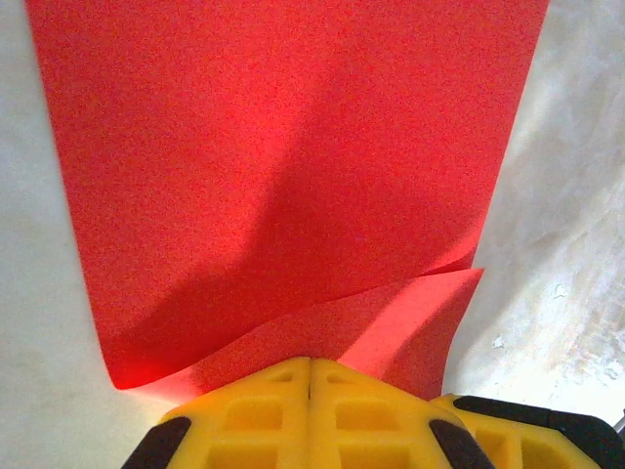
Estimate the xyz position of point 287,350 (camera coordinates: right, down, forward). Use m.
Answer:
(-0.004, 0.025, 0.087)

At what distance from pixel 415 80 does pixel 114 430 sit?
92mm

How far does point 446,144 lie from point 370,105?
0.095 ft

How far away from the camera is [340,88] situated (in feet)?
0.239

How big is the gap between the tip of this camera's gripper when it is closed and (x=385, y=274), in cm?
3.2

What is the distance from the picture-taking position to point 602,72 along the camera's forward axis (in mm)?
136

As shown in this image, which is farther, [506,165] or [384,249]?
[506,165]

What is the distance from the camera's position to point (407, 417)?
6.4 cm

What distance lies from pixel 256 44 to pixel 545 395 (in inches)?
10.52

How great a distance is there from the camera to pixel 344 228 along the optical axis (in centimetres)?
8.5

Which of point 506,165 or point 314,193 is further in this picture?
point 506,165

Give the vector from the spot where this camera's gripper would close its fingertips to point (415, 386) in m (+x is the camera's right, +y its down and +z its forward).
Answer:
(0.035, 0.015, 0.033)

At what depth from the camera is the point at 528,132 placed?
0.120m

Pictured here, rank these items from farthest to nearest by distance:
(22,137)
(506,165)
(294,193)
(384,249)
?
(506,165), (384,249), (294,193), (22,137)

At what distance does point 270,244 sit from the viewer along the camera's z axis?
7.5cm

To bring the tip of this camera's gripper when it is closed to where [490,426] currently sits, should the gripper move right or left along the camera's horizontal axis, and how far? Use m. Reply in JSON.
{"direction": "right", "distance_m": 0.049}

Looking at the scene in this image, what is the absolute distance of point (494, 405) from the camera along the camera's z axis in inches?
4.33

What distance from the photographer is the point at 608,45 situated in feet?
0.434

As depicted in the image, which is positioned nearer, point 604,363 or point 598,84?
point 598,84

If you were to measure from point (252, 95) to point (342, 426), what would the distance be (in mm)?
62

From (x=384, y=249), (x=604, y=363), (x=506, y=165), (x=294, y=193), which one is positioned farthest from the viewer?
(x=604, y=363)

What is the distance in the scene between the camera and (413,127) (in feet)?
0.289

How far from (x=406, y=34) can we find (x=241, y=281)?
0.060 metres

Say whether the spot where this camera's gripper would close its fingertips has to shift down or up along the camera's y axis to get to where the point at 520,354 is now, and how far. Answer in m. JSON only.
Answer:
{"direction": "down", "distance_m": 0.021}

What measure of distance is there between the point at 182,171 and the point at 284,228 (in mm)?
23

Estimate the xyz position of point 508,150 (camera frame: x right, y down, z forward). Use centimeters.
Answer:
(6.2, -2.6, 11.6)

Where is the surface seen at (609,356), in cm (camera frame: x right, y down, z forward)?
(24.9, 9.7, 31.1)
